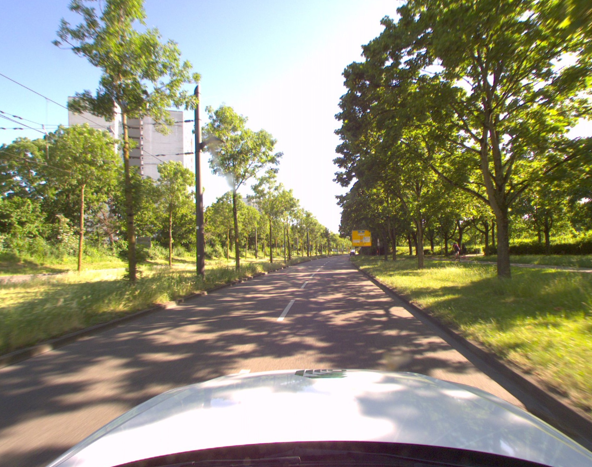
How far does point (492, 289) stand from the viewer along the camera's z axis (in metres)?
8.93

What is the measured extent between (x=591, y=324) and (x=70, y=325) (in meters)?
8.97

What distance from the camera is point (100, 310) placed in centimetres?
748

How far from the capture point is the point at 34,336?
523 centimetres

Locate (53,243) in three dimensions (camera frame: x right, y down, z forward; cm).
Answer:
(-2356, 100, 3263)

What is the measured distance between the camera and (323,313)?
753 centimetres

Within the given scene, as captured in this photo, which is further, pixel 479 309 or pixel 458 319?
pixel 479 309

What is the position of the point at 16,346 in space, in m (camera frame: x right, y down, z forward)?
(-4.12, 1.67, 4.90)

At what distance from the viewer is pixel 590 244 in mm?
29060

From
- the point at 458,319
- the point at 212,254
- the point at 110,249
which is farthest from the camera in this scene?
the point at 212,254

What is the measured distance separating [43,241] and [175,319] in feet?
107

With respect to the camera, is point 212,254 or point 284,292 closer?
point 284,292

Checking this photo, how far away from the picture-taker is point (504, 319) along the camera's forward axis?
5370mm

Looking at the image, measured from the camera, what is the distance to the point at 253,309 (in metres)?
8.26

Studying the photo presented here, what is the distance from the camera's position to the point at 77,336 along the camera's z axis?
5.77 meters

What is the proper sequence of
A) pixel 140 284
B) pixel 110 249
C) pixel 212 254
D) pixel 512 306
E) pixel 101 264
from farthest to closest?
pixel 212 254 → pixel 110 249 → pixel 101 264 → pixel 140 284 → pixel 512 306

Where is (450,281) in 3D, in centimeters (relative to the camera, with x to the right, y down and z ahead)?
(613, 186, 1198)

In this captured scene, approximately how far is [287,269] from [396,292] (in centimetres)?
1818

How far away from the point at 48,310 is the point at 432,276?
44.7 ft

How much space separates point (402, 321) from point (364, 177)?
9498 mm

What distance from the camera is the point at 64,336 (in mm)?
5567

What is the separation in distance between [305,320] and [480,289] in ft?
19.5

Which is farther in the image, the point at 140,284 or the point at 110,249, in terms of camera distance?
the point at 110,249
